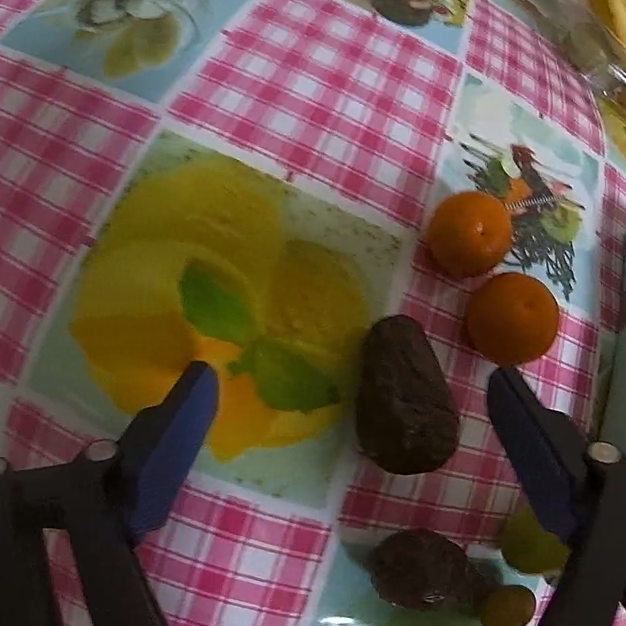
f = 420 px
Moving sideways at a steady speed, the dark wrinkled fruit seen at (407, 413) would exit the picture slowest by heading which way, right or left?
left
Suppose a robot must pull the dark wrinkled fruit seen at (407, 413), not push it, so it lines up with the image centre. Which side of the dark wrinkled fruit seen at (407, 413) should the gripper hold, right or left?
left
